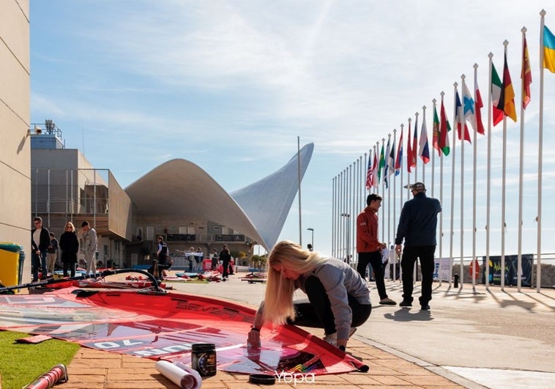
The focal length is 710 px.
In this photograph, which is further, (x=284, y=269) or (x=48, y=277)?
(x=48, y=277)

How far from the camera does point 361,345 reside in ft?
17.4

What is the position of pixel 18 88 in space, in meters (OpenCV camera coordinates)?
(-5.26, -2.16, 14.45)

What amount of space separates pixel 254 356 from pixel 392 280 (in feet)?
77.4

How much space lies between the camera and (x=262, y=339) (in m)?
4.93

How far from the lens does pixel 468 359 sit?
15.3 feet

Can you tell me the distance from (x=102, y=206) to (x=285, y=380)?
34.5m

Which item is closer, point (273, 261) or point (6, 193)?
point (273, 261)

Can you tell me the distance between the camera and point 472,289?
54.9 feet

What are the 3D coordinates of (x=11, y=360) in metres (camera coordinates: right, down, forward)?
(-1.33, 0.83, 3.55)

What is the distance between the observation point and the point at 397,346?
17.2ft

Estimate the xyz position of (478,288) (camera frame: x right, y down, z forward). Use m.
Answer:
(5.14, 2.40, 18.19)

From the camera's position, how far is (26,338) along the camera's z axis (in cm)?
429

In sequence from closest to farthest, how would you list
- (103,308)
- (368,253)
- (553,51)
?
(103,308) < (368,253) < (553,51)

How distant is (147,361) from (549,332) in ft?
13.9

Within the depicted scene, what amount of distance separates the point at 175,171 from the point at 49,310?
53.5 metres

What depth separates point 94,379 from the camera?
3328 millimetres

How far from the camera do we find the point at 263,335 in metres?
5.07

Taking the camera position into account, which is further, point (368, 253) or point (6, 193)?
point (6, 193)

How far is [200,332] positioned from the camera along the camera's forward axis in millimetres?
5273

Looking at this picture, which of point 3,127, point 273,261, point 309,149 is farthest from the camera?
point 309,149

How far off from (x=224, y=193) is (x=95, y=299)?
53.7 m

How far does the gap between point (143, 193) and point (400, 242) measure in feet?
190
